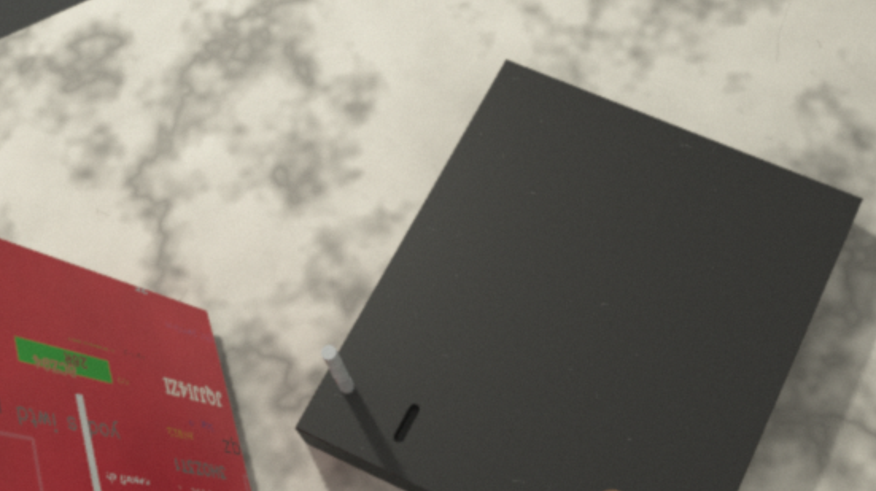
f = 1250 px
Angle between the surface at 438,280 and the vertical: 90 degrees
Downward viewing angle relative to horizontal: 64 degrees
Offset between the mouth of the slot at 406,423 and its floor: 0.6 centimeters
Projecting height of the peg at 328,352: 3.6 centimeters
